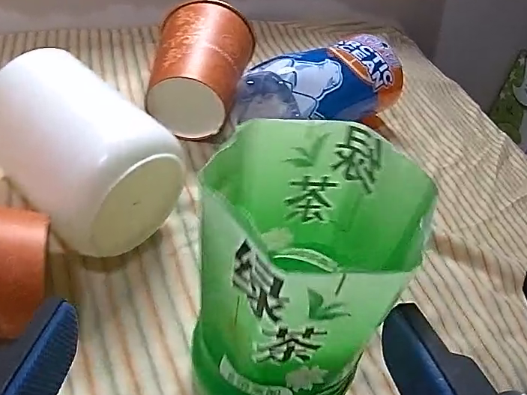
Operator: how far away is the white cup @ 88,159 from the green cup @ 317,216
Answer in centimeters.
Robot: 9.6cm
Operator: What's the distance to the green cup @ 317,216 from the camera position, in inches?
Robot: 6.0in
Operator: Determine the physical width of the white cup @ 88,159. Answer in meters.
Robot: 0.066m
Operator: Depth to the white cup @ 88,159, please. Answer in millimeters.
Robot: 185mm
